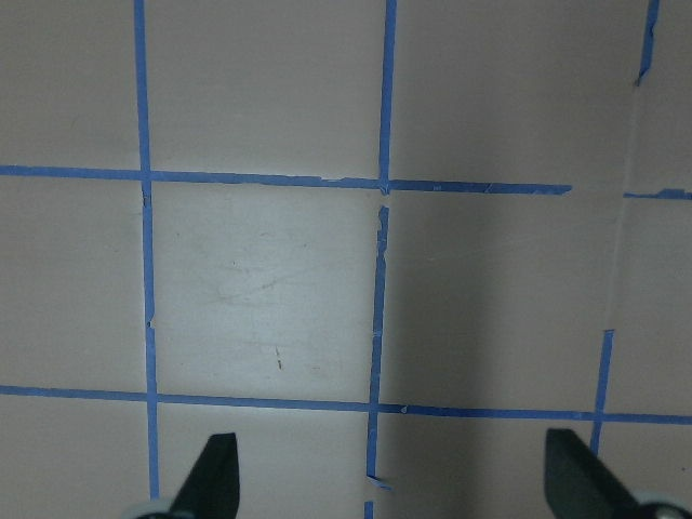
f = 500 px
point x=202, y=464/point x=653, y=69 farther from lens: point x=653, y=69
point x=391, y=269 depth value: 51.4 cm
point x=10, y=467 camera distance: 56.4 cm
